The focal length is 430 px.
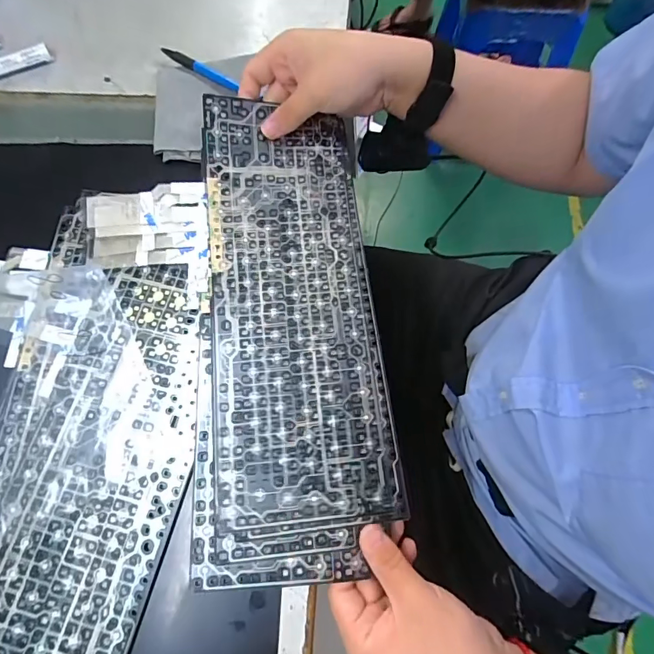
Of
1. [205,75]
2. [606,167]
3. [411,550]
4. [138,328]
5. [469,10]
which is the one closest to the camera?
[411,550]

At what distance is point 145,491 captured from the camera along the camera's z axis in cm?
30.0

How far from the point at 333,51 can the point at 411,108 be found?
0.272 ft

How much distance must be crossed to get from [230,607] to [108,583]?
0.273ft

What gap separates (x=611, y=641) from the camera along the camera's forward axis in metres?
0.471

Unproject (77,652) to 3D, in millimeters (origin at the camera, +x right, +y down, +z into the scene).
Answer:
(-158, 207, 272)

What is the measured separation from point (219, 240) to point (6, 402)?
204 mm

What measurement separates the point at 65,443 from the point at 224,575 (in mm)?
150

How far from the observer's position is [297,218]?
372mm

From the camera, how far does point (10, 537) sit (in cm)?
29.3

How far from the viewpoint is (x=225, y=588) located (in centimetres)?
28.2

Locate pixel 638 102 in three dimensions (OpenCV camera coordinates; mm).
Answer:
(229, -165, 314)

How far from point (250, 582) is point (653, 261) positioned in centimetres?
32.4

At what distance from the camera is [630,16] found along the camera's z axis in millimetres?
1667

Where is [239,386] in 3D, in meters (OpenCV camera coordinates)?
(-0.067, 0.045, 0.325)

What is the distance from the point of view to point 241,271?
1.164ft

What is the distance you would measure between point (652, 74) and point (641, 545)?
0.313 meters

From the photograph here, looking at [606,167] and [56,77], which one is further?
[56,77]

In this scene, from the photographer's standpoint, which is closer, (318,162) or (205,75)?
(318,162)

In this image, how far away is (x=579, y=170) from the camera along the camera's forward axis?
413 millimetres

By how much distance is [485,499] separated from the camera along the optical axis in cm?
46.5

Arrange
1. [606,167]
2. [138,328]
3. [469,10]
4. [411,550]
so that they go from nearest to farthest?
[411,550], [138,328], [606,167], [469,10]

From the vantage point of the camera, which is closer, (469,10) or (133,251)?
(133,251)
